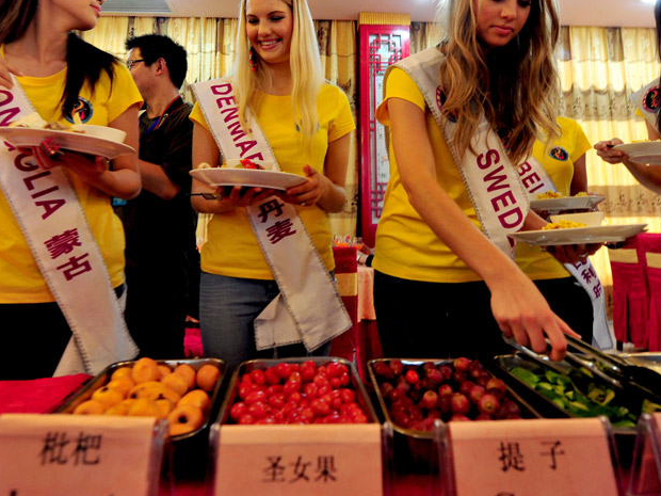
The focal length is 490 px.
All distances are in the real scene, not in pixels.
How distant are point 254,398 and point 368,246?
4437 mm

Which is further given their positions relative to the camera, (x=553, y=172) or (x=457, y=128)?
(x=553, y=172)

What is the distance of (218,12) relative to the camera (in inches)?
226

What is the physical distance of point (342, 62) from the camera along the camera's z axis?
5807 millimetres

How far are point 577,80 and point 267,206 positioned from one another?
5898mm

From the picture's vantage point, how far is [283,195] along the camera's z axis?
5.09 feet

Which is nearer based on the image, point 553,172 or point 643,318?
point 553,172

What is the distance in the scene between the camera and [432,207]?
43.0 inches

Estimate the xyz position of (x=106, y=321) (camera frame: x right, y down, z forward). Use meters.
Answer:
(-0.66, 0.21, 1.53)

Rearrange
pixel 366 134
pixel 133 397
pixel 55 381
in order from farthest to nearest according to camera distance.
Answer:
pixel 366 134, pixel 55 381, pixel 133 397

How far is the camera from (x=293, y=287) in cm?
166

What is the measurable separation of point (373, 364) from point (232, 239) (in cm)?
81

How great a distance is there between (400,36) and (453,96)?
15.7 ft

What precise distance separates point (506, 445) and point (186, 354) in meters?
2.79

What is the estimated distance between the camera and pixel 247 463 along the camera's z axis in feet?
1.94

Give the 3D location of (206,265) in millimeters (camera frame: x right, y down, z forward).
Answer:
(-410, 53, 1695)

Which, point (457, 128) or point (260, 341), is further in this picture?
point (260, 341)

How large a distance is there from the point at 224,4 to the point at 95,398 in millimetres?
5595

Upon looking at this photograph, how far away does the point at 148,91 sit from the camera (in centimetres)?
264

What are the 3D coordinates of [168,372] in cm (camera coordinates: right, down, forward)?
(-32, 24, 102)

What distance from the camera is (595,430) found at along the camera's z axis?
59 centimetres

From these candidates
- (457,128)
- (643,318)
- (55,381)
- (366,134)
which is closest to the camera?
(55,381)

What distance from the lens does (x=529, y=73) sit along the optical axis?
1.40 m
